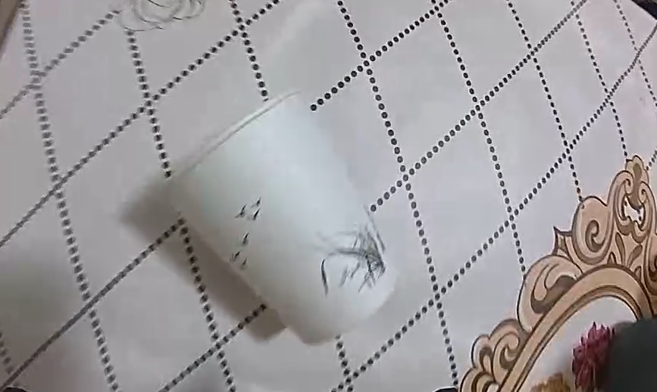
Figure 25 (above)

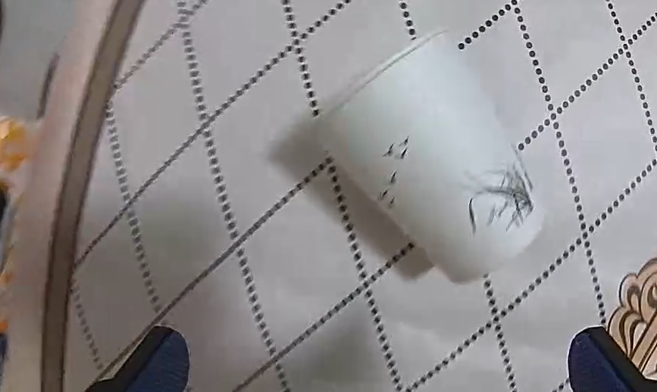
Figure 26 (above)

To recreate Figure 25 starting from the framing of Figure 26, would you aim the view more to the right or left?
right

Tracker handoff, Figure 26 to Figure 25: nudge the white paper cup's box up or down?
down

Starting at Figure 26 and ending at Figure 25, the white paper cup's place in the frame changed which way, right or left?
left

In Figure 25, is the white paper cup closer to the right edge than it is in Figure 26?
no

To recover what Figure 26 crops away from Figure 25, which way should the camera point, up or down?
up

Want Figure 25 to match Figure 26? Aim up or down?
down

